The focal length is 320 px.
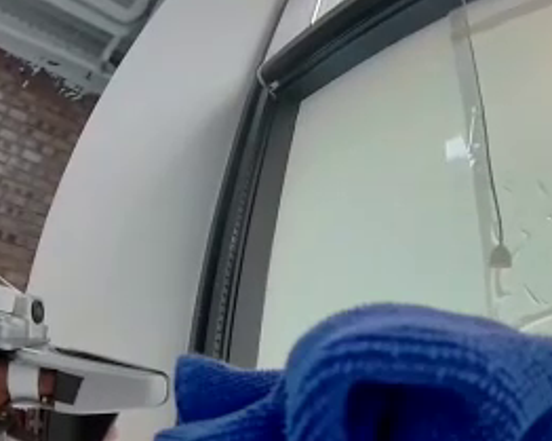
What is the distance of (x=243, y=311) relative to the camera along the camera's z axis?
551mm

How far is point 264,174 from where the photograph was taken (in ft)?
2.146

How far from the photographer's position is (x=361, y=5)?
513mm

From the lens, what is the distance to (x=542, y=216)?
239mm

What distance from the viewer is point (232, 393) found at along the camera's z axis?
0.271ft

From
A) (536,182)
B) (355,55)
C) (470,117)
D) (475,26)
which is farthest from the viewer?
(355,55)

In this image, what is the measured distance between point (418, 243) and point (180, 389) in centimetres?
33.0

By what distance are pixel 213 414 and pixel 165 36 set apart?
2.662ft

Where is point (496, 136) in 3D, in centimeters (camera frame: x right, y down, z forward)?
(25.1, -11.0, 31.5)

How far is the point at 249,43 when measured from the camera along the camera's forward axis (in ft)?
2.776

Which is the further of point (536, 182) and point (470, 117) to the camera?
point (470, 117)

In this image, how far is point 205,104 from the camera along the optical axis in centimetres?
72.6

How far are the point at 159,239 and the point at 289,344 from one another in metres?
0.303

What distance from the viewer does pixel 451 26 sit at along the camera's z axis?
0.450 metres

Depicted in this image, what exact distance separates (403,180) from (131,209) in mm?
460

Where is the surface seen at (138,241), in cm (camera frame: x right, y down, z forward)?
(-24.3, 3.3, 57.5)

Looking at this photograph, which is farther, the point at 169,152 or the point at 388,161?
the point at 169,152
